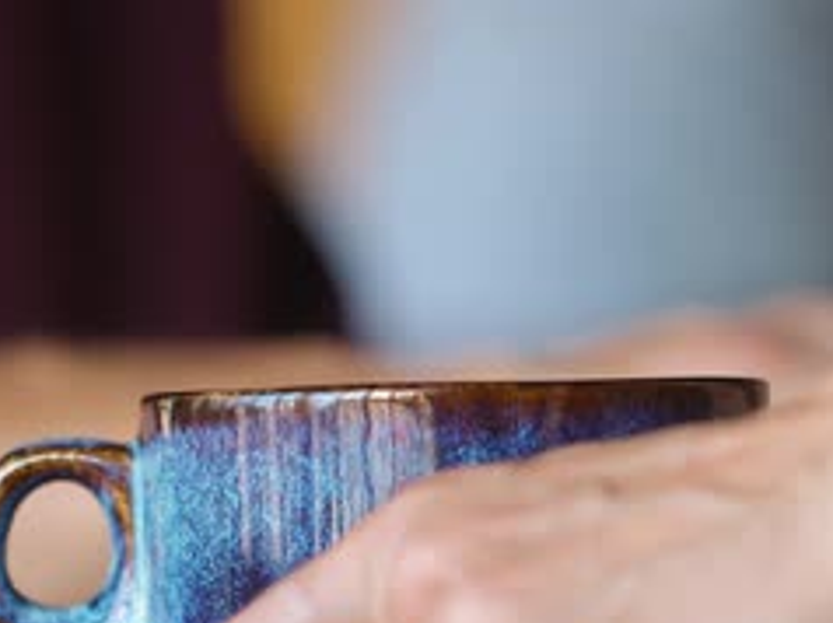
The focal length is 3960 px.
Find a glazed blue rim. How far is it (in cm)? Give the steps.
Location: (463, 383)
Edge pixels: (141, 397), (764, 383)
Size in the image = √((764 - 141)² + (397 - 383)²) = 623 px
Physical size ≈ 9.5 cm
Depth = focal length · physical size / size in the image = 3960 · 9.5 / 623 = 60.4 cm
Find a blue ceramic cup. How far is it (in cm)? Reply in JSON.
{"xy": [278, 491], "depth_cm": 60.7}
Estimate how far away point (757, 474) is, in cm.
54.8
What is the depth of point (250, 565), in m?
0.611
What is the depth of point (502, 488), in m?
0.569
